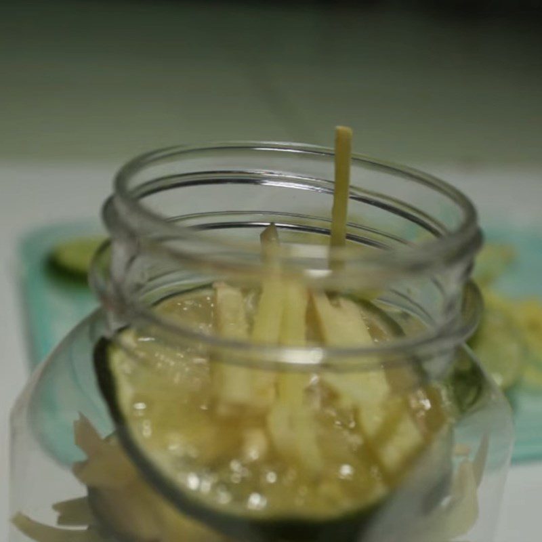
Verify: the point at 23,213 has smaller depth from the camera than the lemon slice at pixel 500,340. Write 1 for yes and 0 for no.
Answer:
0
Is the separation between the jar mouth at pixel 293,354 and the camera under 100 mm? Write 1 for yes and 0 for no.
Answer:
0
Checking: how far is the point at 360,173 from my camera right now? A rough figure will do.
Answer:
30 cm
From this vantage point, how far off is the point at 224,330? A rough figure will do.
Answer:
26 cm
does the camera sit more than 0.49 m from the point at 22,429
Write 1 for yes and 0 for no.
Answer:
0
